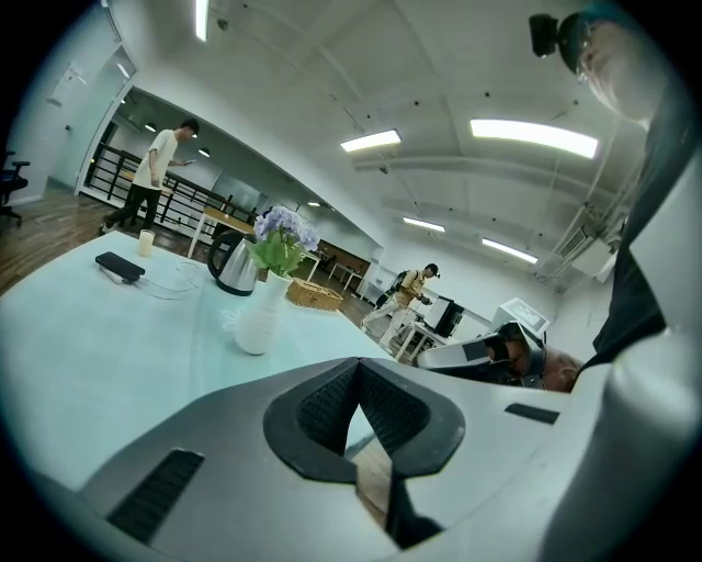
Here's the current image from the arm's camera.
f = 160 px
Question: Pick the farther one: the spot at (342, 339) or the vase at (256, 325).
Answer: I'd go with the spot at (342, 339).

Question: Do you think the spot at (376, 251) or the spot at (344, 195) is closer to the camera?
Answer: Going with the spot at (344, 195).

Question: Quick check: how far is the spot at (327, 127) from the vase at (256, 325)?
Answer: 4.20m

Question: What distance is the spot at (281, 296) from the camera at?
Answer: Roughly 0.35m from the viewpoint.

